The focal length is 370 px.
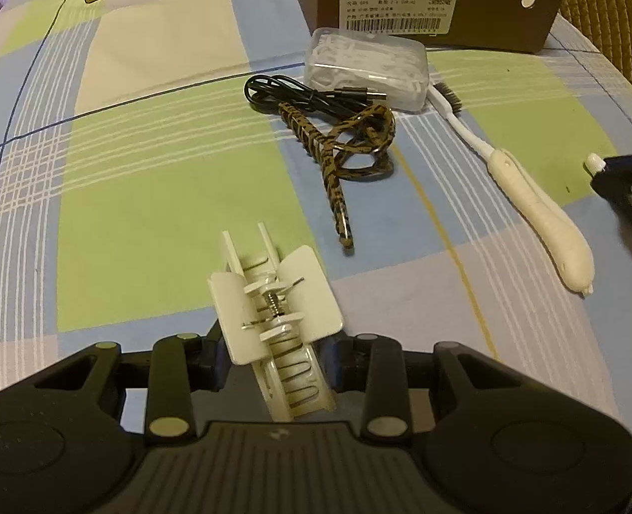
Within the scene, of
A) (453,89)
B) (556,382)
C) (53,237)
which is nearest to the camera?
(556,382)

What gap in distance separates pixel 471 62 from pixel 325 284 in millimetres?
267

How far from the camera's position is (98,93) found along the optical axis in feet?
0.792

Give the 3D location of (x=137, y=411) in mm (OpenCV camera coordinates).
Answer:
(-80, 73, 147)

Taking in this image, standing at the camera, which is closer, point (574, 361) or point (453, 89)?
point (574, 361)

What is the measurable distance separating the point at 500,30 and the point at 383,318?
290 millimetres

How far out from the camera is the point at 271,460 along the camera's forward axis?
55mm

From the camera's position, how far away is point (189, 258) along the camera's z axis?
188mm

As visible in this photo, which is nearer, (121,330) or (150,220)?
(121,330)

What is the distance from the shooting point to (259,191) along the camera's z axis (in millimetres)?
209

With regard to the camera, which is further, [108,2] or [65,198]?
[108,2]

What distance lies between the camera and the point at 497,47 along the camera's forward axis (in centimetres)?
28.8

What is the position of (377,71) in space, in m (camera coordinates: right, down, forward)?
(0.044, -0.123, 0.227)

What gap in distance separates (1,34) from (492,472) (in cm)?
60.0

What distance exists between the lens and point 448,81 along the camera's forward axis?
10.32 inches

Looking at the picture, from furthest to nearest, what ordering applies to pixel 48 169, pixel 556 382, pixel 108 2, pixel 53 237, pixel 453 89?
pixel 108 2, pixel 453 89, pixel 48 169, pixel 53 237, pixel 556 382

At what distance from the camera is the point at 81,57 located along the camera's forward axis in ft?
0.863

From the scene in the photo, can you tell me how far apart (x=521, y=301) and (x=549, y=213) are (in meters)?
0.057

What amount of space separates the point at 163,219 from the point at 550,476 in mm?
206

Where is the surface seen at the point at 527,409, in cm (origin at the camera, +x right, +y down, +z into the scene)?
(4.4, 3.2, 6.3)

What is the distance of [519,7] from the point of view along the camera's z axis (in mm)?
244

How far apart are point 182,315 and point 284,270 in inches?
2.71

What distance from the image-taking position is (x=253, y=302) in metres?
0.131
